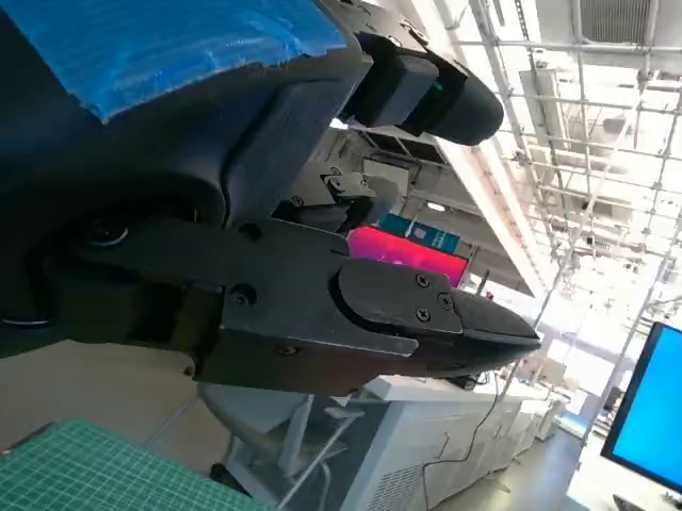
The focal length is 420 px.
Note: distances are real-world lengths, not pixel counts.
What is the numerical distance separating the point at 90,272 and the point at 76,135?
0.064 ft

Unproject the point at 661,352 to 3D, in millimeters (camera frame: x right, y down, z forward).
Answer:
(743, 219, 956)

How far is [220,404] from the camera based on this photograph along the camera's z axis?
1.478m

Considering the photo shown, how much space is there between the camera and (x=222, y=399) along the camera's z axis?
4.860 feet

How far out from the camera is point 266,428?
4.353ft

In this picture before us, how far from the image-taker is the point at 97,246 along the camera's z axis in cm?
5.9

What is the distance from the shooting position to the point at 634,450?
915 mm

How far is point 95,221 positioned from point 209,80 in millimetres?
26

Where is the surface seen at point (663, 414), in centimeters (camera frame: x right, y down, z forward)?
(72.2, 35.0, 92.3)

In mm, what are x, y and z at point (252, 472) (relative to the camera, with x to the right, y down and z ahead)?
(-392, 958, 1857)

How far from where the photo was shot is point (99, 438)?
0.416m

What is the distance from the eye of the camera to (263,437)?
136.7cm

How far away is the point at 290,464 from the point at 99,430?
1046 millimetres

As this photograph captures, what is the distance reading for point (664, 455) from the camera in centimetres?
90.3

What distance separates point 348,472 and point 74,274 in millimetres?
1688

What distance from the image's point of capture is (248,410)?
1394 mm
